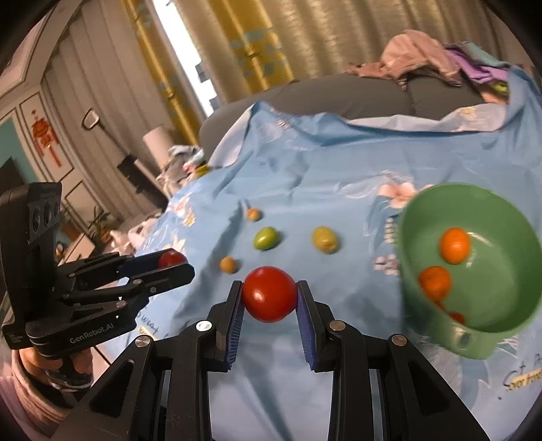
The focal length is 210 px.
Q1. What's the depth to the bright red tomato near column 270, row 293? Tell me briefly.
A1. Somewhere near 103 millimetres.

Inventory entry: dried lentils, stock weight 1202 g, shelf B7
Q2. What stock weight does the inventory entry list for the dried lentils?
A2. 1202 g

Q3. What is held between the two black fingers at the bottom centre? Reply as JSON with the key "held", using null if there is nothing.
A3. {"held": "a shiny red round item that looks like a tomato"}

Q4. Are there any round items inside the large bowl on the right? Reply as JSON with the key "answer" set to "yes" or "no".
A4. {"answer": "yes"}

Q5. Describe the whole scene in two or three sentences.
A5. A surface covered with a light blue, flower-patterned cloth has several small round fruit-like items scattered on it and a large green bowl on the right. Black gripper parts reach in from the bottom, and a hand holds a black device on the left. Curtains and a dark sofa-like shape with fabrics draped over it are in the background.

